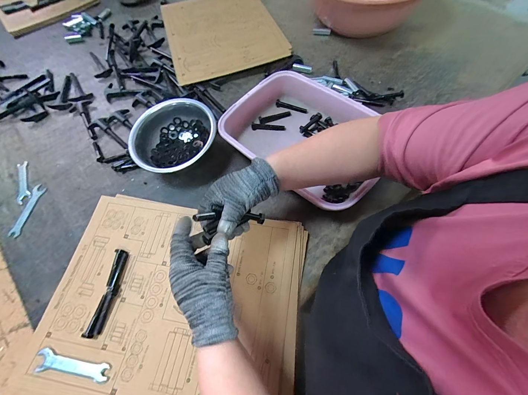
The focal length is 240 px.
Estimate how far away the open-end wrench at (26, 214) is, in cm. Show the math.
Edge pixels: (42, 185), (11, 237)
True span across the line of sight ≈ 12.1 cm
Span in the image = √((42 − 11)² + (237 − 185)²) = 61 px
Distance from the camera = focal length × true span / span in the image = 240 × 12.1 / 61 = 47.6 cm
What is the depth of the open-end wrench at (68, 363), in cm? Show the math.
Edge pixels: (37, 354), (110, 367)
True span across the line of sight ≈ 10.7 cm
Span in the image = √((110 − 37)² + (367 − 354)²) = 74 px
Distance from the camera = focal length × true span / span in the image = 240 × 10.7 / 74 = 34.7 cm
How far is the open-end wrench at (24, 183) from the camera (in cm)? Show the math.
Edge pixels: (24, 161), (23, 204)
True span across the line of sight ≈ 9.1 cm
Span in the image = √((24 − 23)² + (204 − 161)²) = 43 px
Distance from the camera = focal length × true span / span in the image = 240 × 9.1 / 43 = 50.8 cm
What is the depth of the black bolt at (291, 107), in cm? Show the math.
Edge pixels: (275, 102), (307, 113)
True span across the line of sight ≈ 7.9 cm
Span in the image = √((307 − 275)² + (113 − 102)²) = 34 px
Distance from the camera = focal length × true span / span in the image = 240 × 7.9 / 34 = 55.8 cm
